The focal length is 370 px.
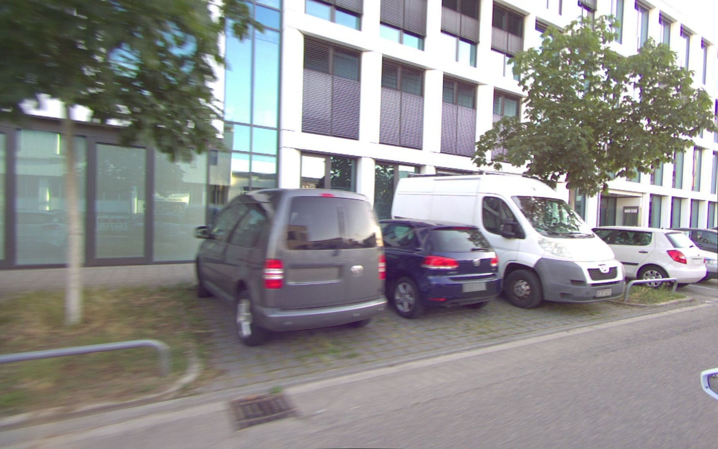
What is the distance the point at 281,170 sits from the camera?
35.8ft

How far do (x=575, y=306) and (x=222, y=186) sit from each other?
1258 inches

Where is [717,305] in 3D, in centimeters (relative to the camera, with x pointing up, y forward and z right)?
(-149, 734, 709)

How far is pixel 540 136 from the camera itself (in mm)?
8088

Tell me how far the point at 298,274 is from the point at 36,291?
4.43m

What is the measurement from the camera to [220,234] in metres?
6.07

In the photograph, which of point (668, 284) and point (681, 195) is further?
point (681, 195)

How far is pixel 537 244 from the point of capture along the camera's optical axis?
6435 millimetres

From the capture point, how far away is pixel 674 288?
28.0 feet

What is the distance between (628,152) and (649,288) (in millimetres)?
2945

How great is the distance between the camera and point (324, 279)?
13.4 feet

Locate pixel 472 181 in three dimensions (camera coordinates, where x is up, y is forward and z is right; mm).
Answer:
(924, 7777, 2335)

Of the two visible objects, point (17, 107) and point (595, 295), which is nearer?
point (17, 107)

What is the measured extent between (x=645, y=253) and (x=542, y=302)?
4.58 m

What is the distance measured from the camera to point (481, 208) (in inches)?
303

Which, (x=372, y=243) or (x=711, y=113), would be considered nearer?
(x=372, y=243)

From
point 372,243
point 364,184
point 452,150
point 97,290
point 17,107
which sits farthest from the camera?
point 452,150

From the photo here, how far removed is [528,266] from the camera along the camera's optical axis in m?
6.73

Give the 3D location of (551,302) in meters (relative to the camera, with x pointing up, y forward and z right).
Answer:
(-1.33, 6.75, 3.47)

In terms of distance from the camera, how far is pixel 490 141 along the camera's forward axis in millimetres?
9846

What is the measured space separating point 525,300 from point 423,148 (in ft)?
26.2

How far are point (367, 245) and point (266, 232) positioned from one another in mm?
1215

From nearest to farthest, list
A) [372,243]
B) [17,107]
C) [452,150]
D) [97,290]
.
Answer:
1. [17,107]
2. [372,243]
3. [97,290]
4. [452,150]
